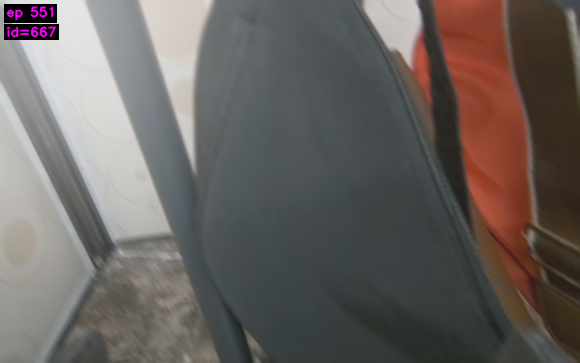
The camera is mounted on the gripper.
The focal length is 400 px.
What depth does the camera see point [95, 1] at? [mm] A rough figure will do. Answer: The z-distance from the camera to point [95, 1] is 162 mm.
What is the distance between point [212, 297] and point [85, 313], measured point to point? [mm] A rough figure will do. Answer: The Euclidean distance from point [212, 297] to point [85, 313] measures 414 mm.
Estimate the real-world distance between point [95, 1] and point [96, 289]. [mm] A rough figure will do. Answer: The 3D distance between point [95, 1] and point [96, 289] comes to 542 mm.
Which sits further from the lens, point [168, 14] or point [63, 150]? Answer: Checking point [63, 150] against point [168, 14], the farther from the camera turns out to be point [63, 150].
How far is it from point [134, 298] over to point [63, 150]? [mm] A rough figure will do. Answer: Straight-line distance, point [134, 298] to point [63, 150]: 233 mm.
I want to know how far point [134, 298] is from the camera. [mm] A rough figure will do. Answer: Relative to the camera, point [134, 298] sits at a depth of 592 mm.
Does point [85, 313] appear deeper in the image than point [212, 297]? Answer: yes
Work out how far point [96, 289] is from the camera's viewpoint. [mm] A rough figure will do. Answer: From the lens, point [96, 289] is about 620 mm away.
